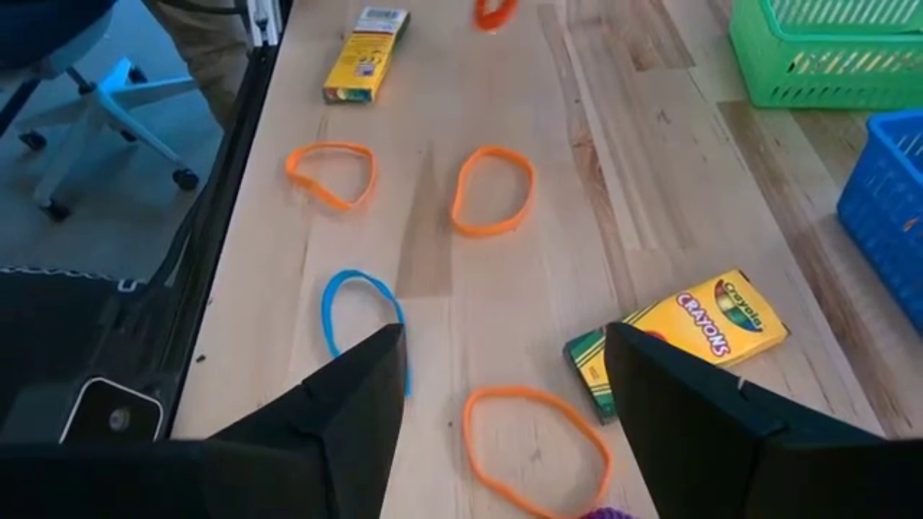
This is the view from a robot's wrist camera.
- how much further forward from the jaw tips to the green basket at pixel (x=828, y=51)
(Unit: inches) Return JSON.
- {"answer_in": 7.7}
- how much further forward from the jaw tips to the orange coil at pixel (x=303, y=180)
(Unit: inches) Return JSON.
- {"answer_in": 7.6}
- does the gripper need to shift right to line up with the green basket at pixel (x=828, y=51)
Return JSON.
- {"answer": true}
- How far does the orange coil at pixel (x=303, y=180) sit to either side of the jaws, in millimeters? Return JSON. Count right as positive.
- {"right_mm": -115}
